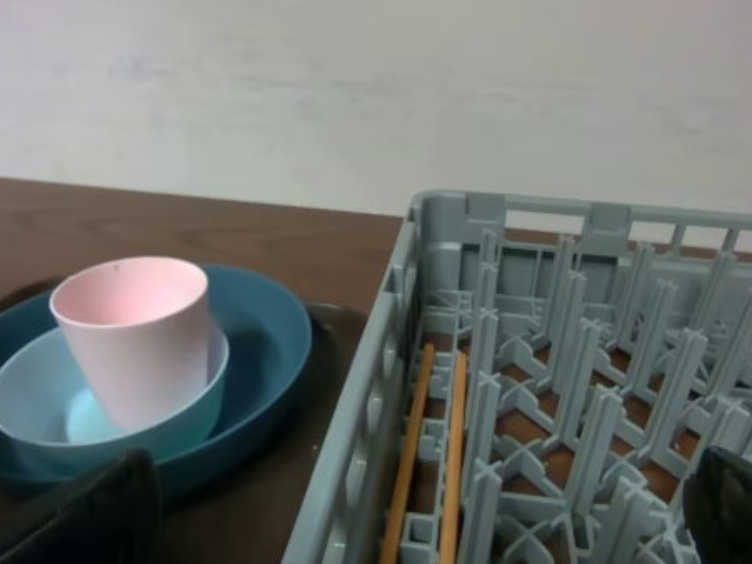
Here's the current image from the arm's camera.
Prompt: Suppose the planner flips the frame vertically. Which side, right or left, holds the pink cup?
Response: left

Prompt: Would the pink cup get closer to the centre if the camera's view shifted right?
Response: no

